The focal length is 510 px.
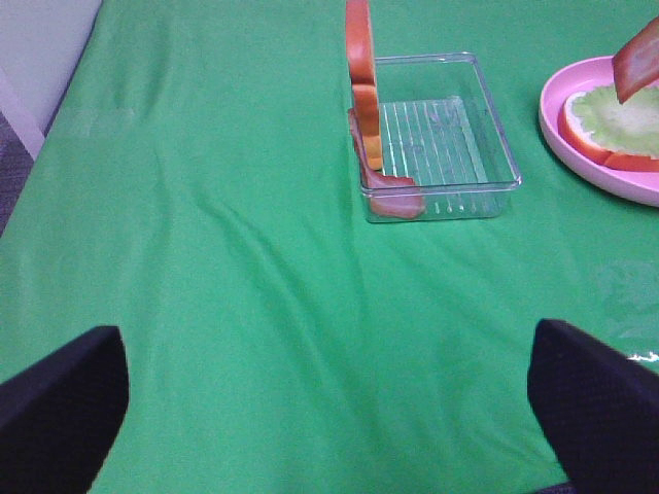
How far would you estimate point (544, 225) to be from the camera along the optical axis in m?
0.45

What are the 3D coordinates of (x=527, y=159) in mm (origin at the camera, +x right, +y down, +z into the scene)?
(196, -64, 501)

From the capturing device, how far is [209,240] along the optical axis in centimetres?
45.1

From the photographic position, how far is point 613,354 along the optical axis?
0.10 meters

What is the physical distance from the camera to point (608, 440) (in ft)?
0.30

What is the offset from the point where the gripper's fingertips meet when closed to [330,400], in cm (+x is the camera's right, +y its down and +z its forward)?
(0.2, 9.2, 23.7)

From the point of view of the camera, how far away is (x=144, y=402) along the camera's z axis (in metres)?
0.36

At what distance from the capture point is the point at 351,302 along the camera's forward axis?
16.01 inches

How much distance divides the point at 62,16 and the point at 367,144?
419 mm

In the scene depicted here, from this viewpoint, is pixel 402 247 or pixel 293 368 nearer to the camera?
pixel 293 368

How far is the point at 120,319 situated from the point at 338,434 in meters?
0.19

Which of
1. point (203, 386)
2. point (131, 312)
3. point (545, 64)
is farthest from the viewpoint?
point (545, 64)

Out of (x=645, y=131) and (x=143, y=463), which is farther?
(x=645, y=131)

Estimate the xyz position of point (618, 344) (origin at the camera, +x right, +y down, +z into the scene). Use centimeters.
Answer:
(21.4, 8.8, 37.7)

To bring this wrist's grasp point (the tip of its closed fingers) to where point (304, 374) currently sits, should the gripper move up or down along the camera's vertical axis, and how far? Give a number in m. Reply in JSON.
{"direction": "down", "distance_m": 0.077}

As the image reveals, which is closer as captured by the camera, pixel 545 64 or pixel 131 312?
pixel 131 312

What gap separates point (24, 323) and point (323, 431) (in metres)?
0.25

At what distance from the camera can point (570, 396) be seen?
0.342 ft

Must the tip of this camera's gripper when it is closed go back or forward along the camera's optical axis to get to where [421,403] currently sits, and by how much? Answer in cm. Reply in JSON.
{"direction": "forward", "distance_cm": 23.4}

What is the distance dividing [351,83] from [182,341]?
0.25 meters

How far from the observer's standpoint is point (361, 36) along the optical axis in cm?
41.4

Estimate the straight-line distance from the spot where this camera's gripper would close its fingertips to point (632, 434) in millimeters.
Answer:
62

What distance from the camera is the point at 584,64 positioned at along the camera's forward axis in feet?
1.79

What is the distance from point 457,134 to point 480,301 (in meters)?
0.20

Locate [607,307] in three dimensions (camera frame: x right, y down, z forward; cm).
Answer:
(21.6, 6.4, 39.6)

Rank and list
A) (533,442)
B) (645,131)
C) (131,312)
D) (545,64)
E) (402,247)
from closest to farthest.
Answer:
(533,442) < (131,312) < (402,247) < (645,131) < (545,64)

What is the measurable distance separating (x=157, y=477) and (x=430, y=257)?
0.851 ft
